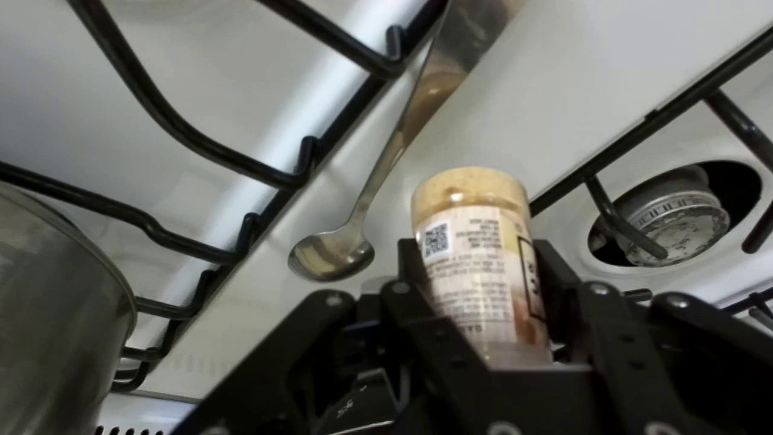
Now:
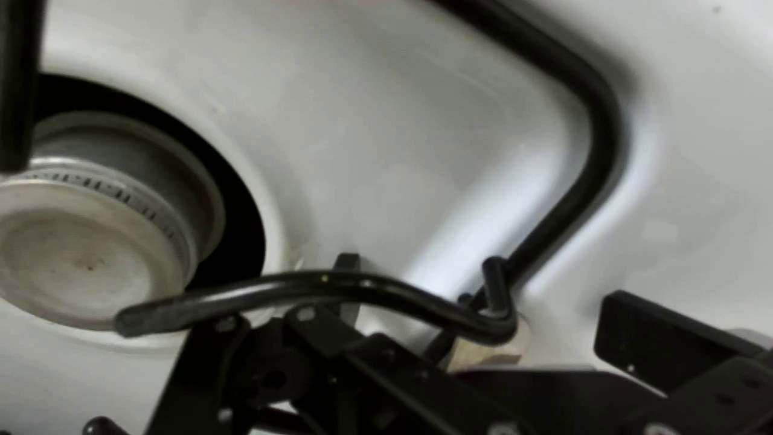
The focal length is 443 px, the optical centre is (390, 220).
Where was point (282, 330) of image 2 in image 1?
on the gripper
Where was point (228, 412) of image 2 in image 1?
on the gripper
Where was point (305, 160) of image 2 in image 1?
out of view
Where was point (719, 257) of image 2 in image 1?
out of view
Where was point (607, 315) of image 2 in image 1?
on the gripper
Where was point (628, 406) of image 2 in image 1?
on the gripper
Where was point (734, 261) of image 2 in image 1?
out of view
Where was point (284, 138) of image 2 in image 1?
out of view
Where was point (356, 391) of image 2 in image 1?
on the gripper
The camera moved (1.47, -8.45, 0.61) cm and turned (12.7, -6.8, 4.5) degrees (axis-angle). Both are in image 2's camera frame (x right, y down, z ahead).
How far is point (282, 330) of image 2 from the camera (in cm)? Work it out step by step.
Same point in image 1: it moves with the camera, so can't triangulate
Estimated depth ≈ 11.3 cm
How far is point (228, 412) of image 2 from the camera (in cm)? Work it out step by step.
Same point in image 1: it moves with the camera, so can't triangulate
Estimated depth ≈ 8.2 cm
